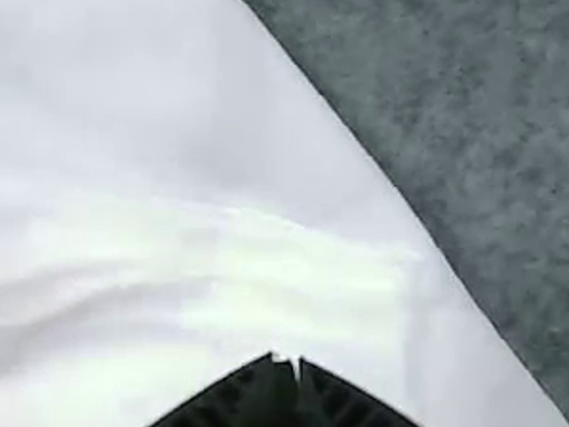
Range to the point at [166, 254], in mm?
Its depth is about 198 mm.
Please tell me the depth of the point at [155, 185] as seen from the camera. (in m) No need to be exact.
Depth: 0.20 m.
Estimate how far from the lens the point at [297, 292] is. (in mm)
About 201 mm from the camera.
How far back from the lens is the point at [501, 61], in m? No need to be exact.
Depth: 0.19 m.
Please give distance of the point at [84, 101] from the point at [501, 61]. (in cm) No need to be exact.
Somewhere around 9 cm.
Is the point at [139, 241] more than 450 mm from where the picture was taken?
No.
